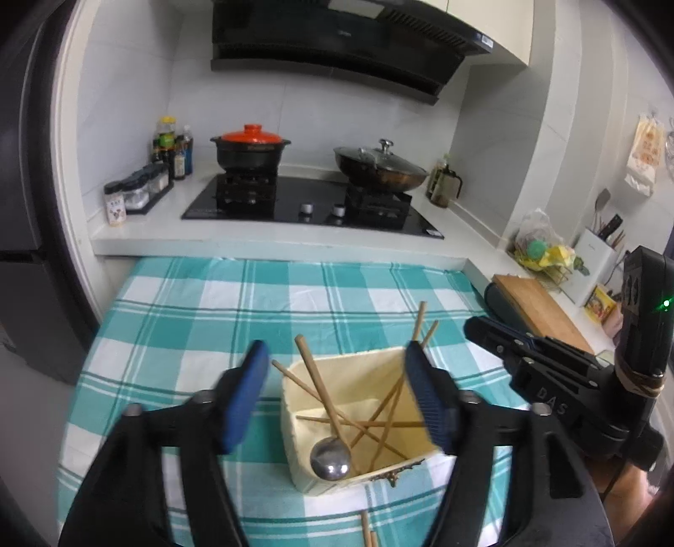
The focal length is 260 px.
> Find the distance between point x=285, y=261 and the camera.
23 inches.
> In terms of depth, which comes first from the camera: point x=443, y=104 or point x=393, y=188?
Point x=393, y=188.
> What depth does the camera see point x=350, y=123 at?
36 inches.
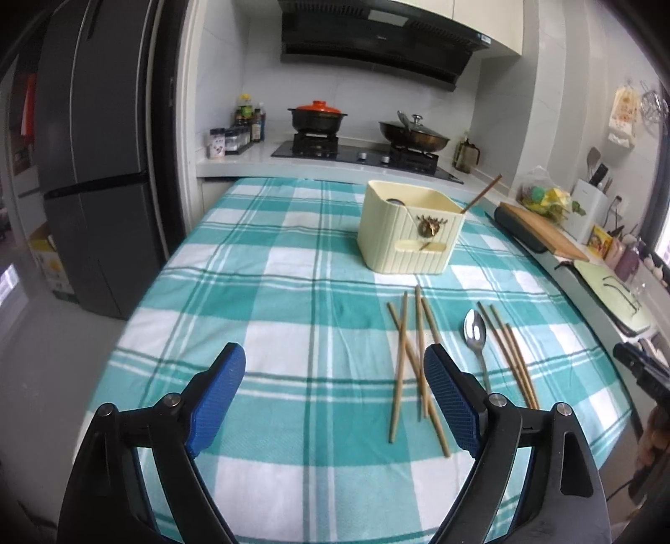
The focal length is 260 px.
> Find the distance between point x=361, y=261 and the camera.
18 inches.
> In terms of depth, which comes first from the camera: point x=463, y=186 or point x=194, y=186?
Point x=194, y=186.
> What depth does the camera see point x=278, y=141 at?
45 inches.
